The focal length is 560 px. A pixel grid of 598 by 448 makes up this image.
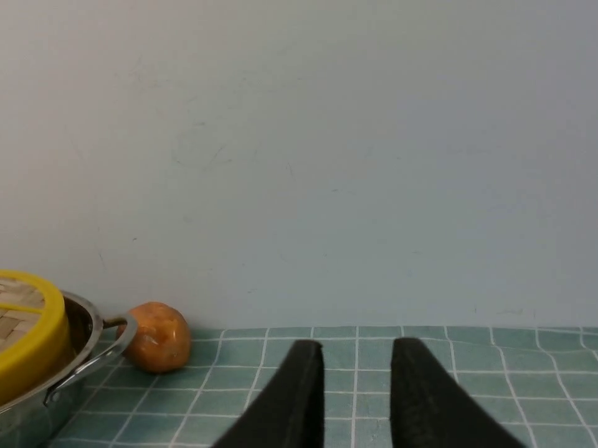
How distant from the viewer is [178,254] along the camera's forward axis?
61.8 cm

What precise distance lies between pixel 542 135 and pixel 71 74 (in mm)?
463

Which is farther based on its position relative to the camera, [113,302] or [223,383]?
[113,302]

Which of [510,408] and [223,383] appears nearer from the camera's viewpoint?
[510,408]

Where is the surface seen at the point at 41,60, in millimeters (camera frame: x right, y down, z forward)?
(-247, -158, 570)

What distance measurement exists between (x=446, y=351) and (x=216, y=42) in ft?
1.25

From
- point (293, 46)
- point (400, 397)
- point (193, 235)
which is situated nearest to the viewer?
point (400, 397)

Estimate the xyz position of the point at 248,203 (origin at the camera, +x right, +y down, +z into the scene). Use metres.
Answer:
(-0.053, -0.022, 0.594)

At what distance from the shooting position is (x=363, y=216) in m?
0.58

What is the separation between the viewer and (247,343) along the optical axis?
23.92 inches

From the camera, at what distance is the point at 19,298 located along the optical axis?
0.51 metres

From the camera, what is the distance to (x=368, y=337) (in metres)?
0.60

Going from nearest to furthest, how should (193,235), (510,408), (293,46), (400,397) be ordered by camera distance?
(400,397) < (510,408) < (293,46) < (193,235)

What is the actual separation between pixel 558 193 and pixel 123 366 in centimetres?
47.3

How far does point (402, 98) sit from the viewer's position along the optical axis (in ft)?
1.79

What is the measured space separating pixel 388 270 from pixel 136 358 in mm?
267

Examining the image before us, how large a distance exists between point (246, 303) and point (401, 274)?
0.17 m

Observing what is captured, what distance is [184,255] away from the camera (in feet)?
2.03

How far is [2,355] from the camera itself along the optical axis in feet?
1.42

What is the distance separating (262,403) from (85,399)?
498 mm

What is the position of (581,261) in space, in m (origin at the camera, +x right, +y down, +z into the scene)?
(0.298, 0.039, 0.579)

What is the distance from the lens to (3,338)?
0.45m

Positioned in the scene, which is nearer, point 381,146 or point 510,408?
point 510,408
